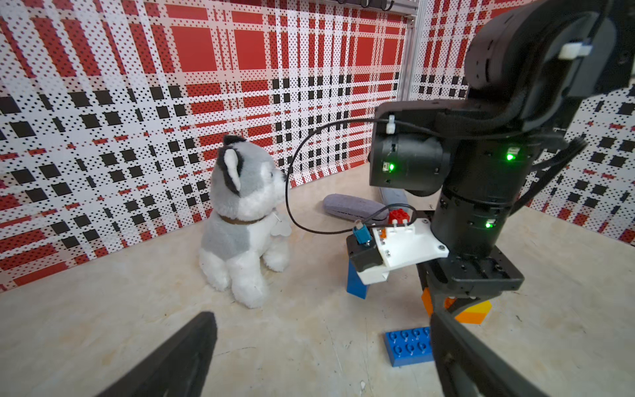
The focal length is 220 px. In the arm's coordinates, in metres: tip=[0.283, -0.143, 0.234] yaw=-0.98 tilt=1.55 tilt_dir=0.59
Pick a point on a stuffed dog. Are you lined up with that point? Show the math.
Stuffed dog: pixel (245, 233)
Spot straight below the gripper: below the picture
Offset right in the picture ≈ -0.112 m
Offset up in the picture ≈ 0.211 m
Picture right, in the arm's axes = (cos(yaw), sin(yaw)) = (cos(-0.98), sin(-0.98)) = (0.557, -0.830)
Picture up, in the arm's axes = (-sin(yaw), cos(yaw)) = (0.830, 0.557)
Move = offset right × picture right + offset up × picture up = -0.112 × (0.557, -0.830) + 0.211 × (0.830, 0.557) = (0.113, 0.210) m
Goal = tip + move = (0.283, -0.143) + (0.113, 0.210) = (0.396, 0.067) m
Distance to move = √(0.113² + 0.210²) = 0.238 m
Lined up (within 0.02 m)? 0.238 ≥ 0.02, so no
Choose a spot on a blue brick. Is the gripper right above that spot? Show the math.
Blue brick: pixel (408, 348)
Spot straight below the gripper: below the picture
Offset right in the picture ≈ 0.111 m
Offset up in the picture ≈ 0.105 m
Picture right, in the arm's axes = (cos(yaw), sin(yaw)) = (cos(-0.98), sin(-0.98)) = (0.557, -0.830)
Picture up, in the arm's axes = (-sin(yaw), cos(yaw)) = (0.830, 0.557)
Move = offset right × picture right + offset up × picture up = 0.111 × (0.557, -0.830) + 0.105 × (0.830, 0.557) = (0.149, -0.034) m
Goal = tip + move = (0.283, -0.143) + (0.149, -0.034) = (0.432, -0.177) m
Distance to move = √(0.149² + (-0.034)²) = 0.153 m
Lined up (within 0.02 m)? 0.153 ≥ 0.02, so no
